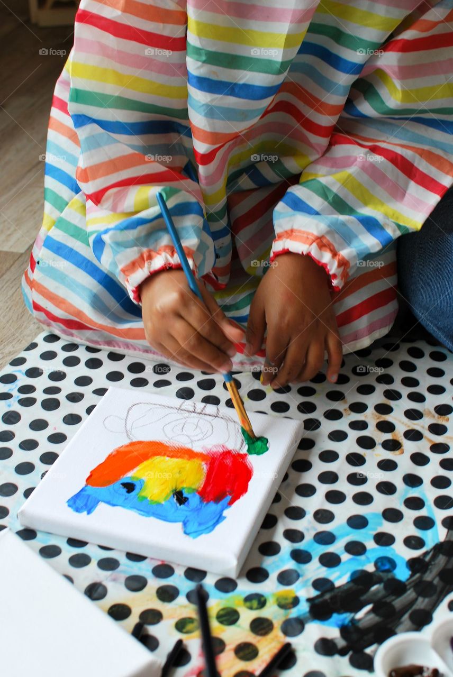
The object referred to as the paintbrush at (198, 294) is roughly 18.8 centimetres long.
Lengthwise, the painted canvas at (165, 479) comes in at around 17.2 centimetres.
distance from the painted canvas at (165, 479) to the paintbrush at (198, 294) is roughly 13.9 centimetres
